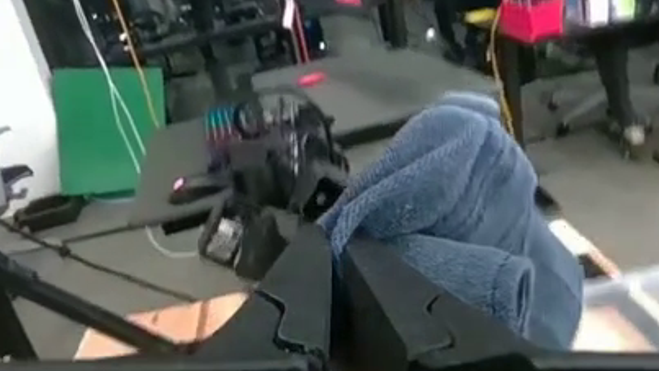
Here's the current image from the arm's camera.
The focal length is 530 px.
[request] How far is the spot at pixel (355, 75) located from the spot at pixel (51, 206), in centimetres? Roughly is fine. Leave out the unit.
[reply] 296
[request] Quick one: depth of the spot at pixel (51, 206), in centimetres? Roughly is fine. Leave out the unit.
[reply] 352
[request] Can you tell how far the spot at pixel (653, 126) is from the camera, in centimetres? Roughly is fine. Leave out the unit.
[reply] 307
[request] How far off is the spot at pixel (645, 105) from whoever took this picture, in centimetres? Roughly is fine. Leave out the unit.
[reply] 324
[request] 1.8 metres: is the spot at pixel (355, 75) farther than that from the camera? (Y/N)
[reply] N.
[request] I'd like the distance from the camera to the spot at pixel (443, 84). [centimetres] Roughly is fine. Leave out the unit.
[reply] 117
